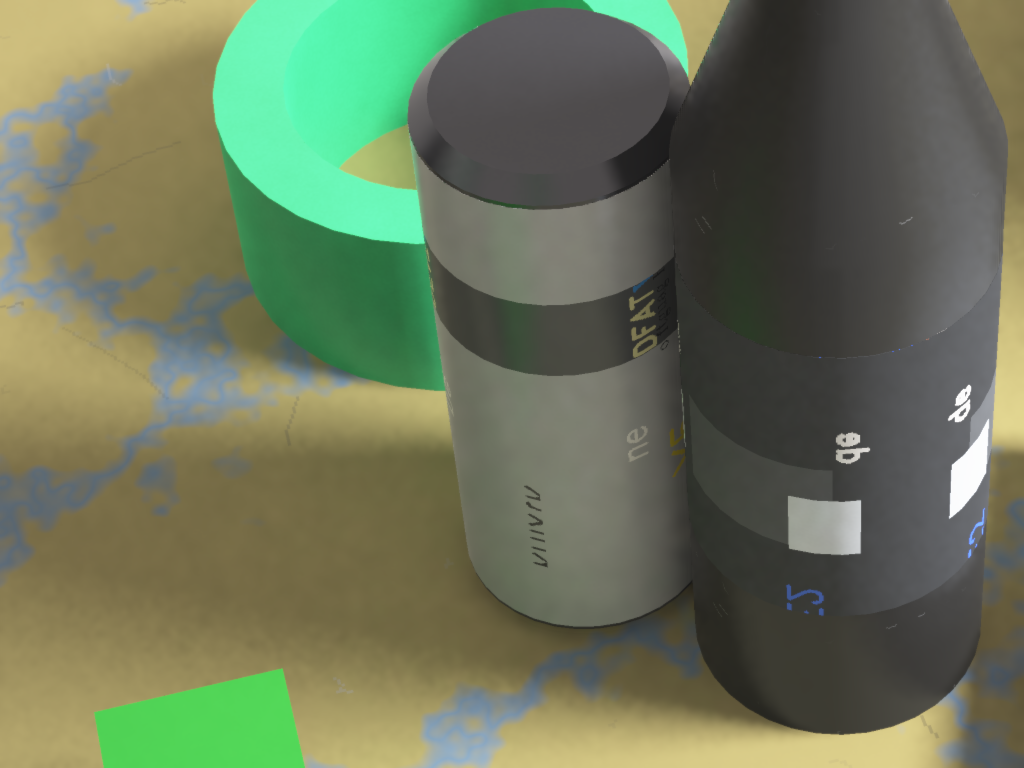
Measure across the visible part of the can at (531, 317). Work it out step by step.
True span ~ 4.7 cm
Endpoints: (435, 318), (677, 317)
Apparent span = sqrt((677 - 435)**2 + (318 - 317)**2) = 242 px
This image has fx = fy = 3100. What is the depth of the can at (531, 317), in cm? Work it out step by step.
Distance from the camera = focal length * true span / apparent span = 3100 * 4.7 / 242 = 60.2 cm
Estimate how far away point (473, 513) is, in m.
0.64
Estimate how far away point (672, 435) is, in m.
0.62
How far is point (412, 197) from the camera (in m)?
0.68
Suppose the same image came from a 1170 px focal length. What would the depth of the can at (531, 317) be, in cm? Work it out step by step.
Distance from the camera = focal length * true span / apparent span = 1170 * 4.7 / 242 = 22.7 cm
